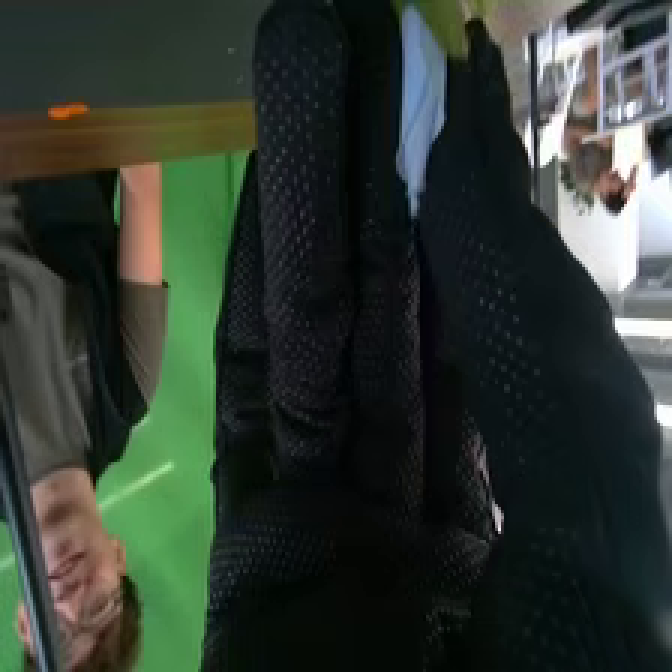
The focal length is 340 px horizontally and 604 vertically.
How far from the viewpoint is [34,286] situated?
581mm

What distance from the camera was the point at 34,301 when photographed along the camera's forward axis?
0.583 meters

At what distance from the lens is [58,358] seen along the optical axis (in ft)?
2.011

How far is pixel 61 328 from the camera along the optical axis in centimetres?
61.3

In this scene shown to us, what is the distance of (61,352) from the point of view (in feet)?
2.018

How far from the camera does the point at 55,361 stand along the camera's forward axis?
61.1cm

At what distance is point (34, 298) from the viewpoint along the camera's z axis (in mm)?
582
